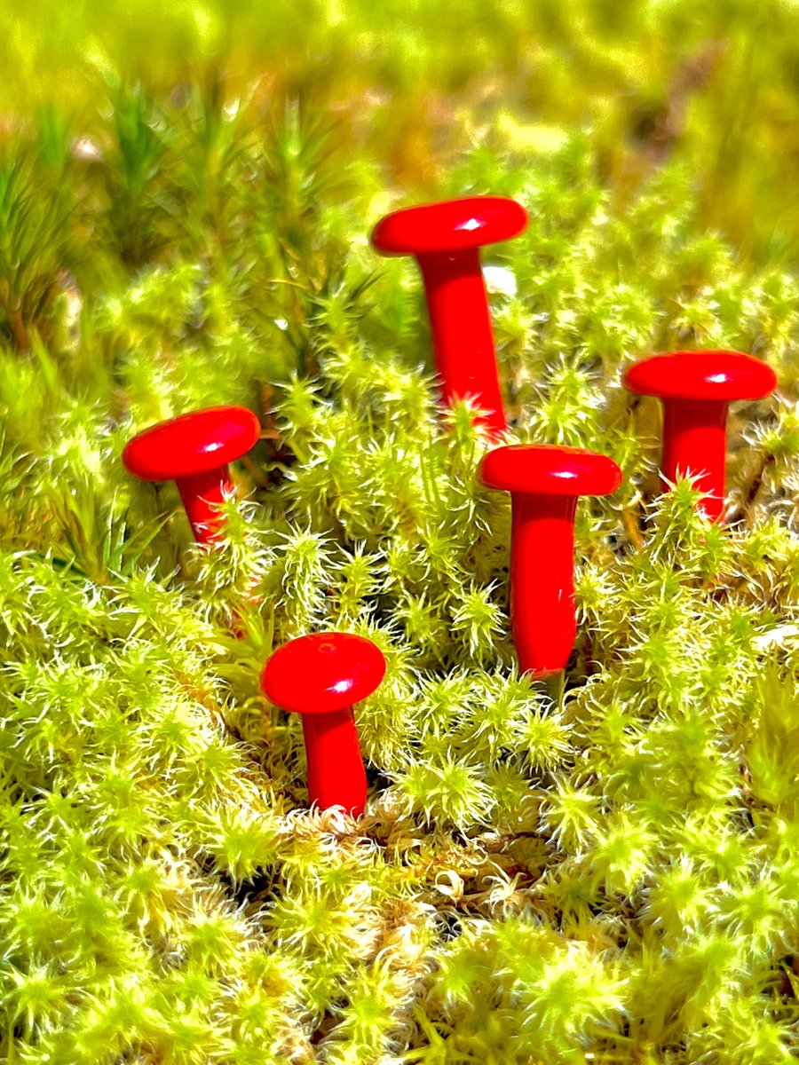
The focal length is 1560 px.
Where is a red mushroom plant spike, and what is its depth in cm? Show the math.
Position in the image: (457, 287)
Opposite edges: (444, 202), (494, 437)
Size in pixels = sqrt((494 - 444)^2 + (437 - 202)^2) = 240 px
Actual size ≈ 3.3 cm
Depth = focal length * actual size / size in pixels = 1560 * 3.3 / 240 = 21.4 cm
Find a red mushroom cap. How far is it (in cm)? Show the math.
Position in the image: (701, 376)
Opposite edges: (624, 374), (776, 377)
Size in pixels = sqrt((776 - 624)^2 + (377 - 374)^2) = 152 px
Actual size ≈ 1.9 cm
Depth = focal length * actual size / size in pixels = 1560 * 1.9 / 152 = 19.5 cm
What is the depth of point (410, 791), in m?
0.194
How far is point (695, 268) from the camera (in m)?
0.250
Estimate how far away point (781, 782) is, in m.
0.184
